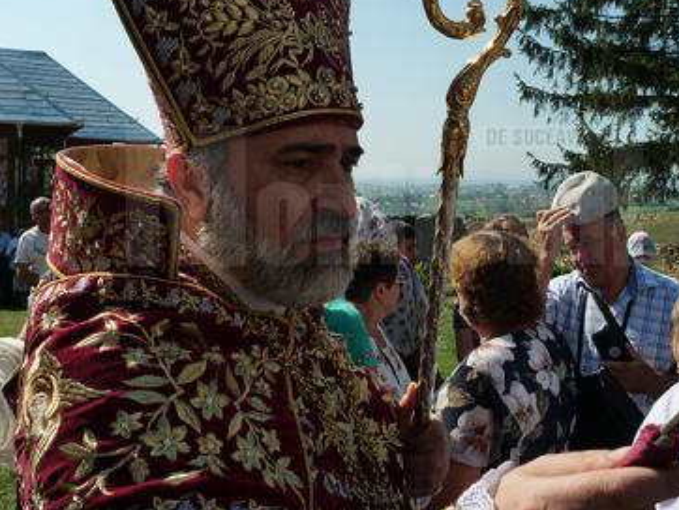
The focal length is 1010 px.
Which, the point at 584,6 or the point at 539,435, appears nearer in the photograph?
the point at 539,435

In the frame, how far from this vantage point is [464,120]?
2170 millimetres

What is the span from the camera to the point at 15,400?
2.31m

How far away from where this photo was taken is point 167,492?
1.52 meters

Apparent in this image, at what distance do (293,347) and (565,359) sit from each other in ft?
6.34

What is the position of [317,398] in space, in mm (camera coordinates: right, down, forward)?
(-43, 289, 2061)

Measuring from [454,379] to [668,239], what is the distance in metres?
23.5

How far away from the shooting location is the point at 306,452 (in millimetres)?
1808

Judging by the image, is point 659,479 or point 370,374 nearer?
point 659,479

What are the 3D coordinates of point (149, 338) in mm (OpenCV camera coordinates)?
(-323, 141, 1744)

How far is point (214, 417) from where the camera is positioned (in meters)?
1.68

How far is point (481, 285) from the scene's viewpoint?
372cm

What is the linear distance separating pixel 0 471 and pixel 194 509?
6.79m

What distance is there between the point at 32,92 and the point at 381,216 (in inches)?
931

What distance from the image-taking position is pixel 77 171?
1963 millimetres

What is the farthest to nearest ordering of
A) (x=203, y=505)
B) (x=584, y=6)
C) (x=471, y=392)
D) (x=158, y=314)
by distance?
(x=584, y=6)
(x=471, y=392)
(x=158, y=314)
(x=203, y=505)

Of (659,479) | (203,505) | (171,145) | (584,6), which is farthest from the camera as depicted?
(584,6)

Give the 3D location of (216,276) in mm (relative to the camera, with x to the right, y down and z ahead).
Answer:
(-250, 43, 2076)

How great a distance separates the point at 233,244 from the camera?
2107mm

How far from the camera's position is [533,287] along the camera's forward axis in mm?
3720

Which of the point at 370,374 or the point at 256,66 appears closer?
the point at 256,66

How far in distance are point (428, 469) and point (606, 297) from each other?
10.1ft

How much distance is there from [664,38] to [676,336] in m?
25.8
